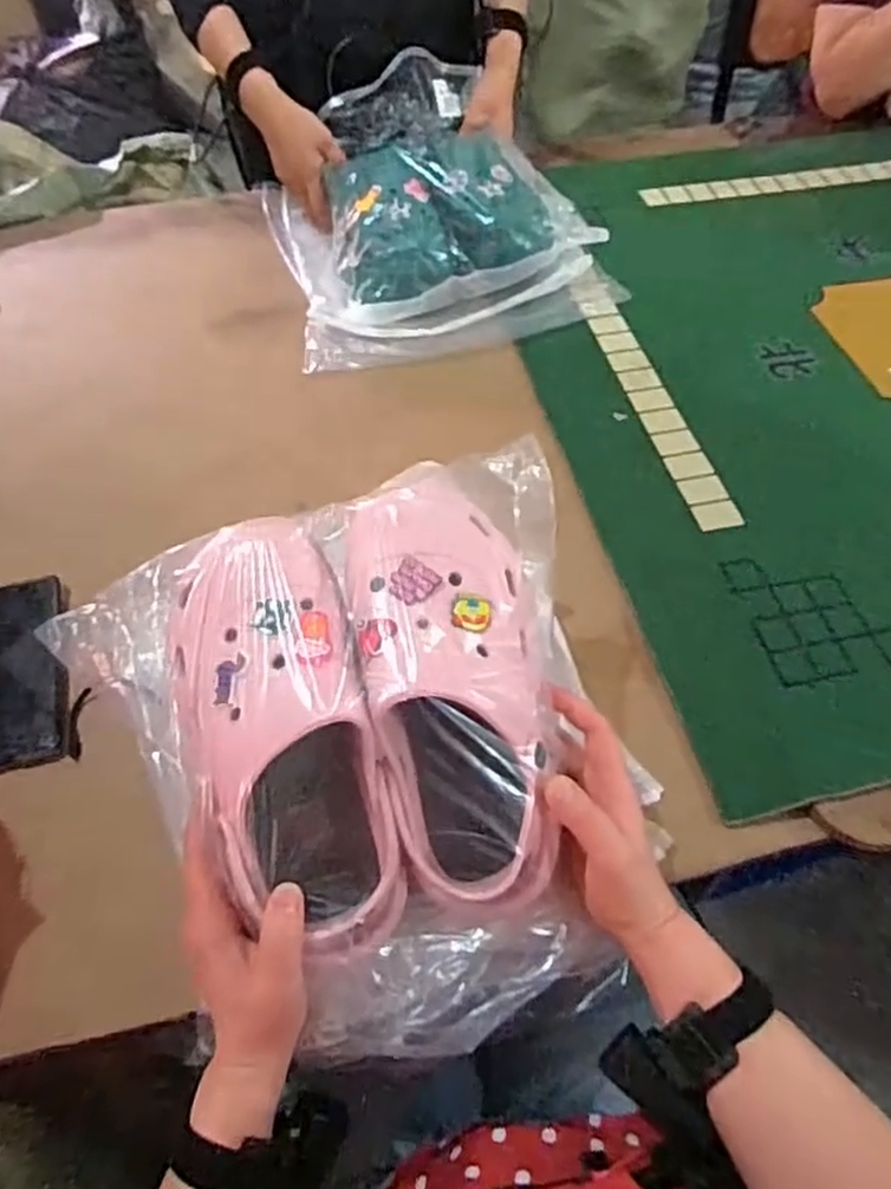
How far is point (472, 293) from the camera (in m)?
0.825
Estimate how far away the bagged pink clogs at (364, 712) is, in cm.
46.9
